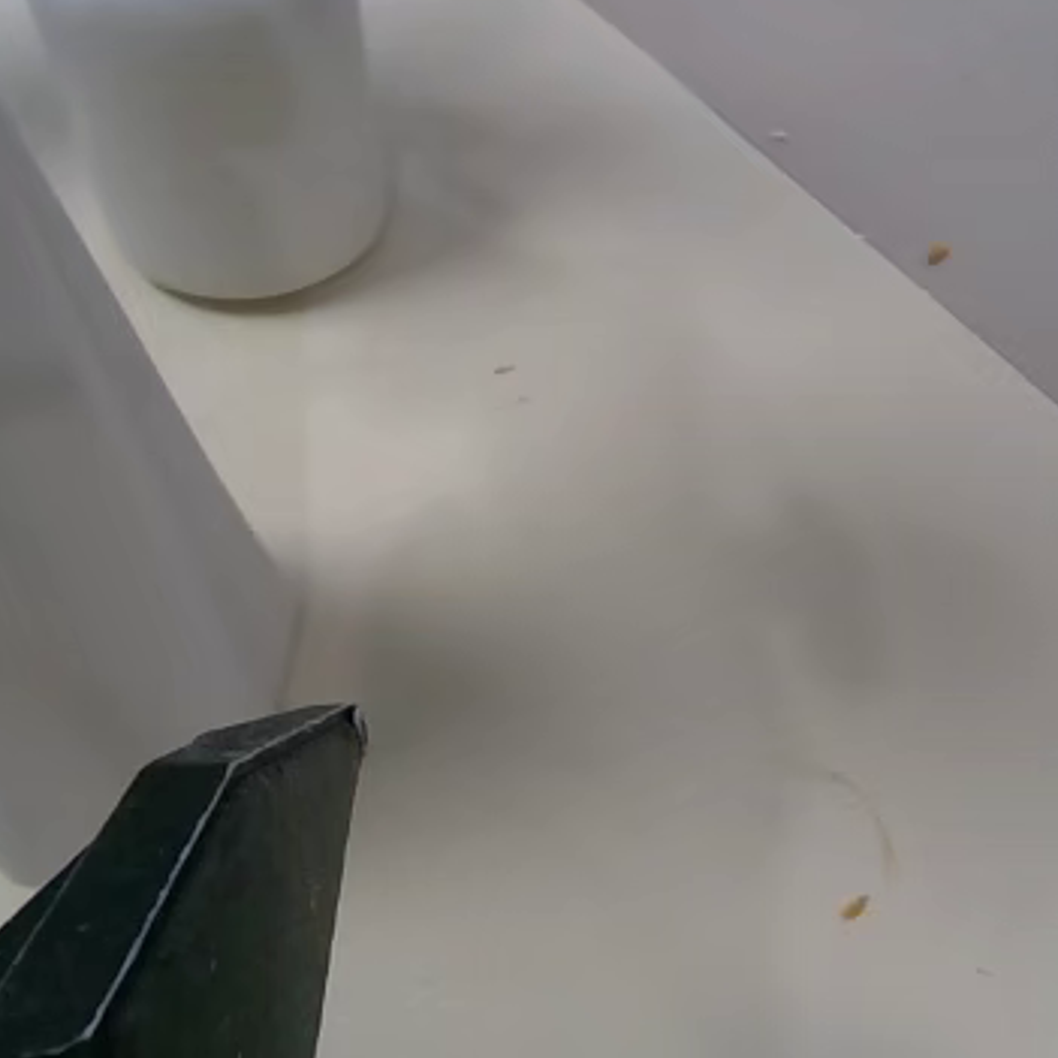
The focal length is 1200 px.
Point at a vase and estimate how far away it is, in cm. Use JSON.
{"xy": [200, 25], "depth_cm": 24.2}
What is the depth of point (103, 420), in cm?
16.1
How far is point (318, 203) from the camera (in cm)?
28.3
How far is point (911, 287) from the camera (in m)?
0.329
